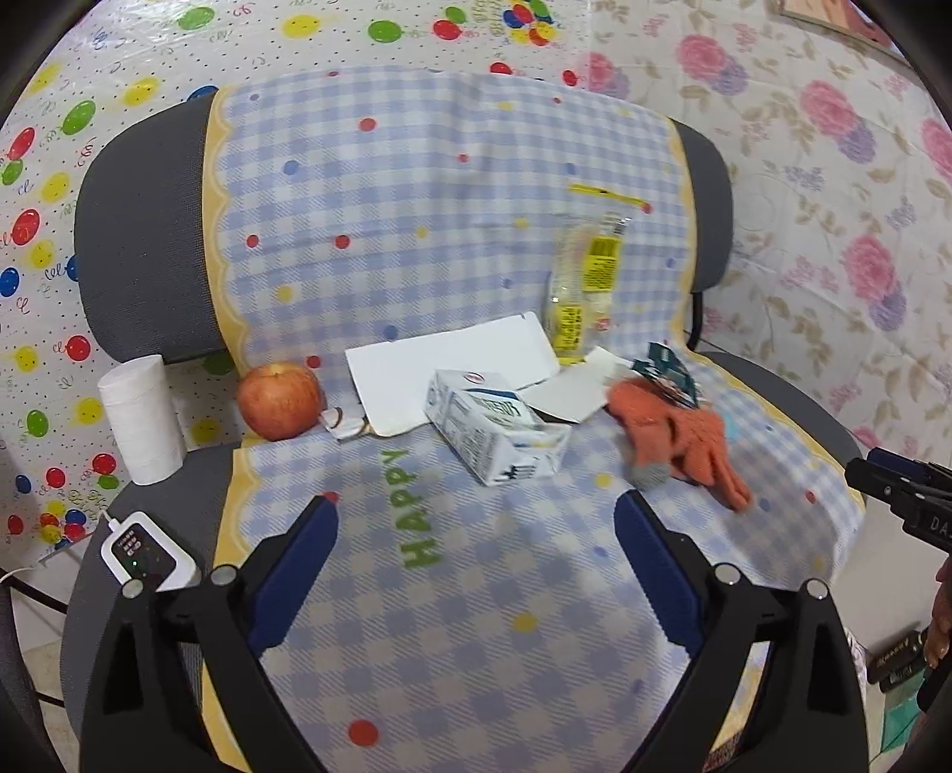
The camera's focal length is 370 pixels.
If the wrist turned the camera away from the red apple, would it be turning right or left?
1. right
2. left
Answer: 1
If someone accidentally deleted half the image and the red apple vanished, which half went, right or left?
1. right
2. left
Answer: 2
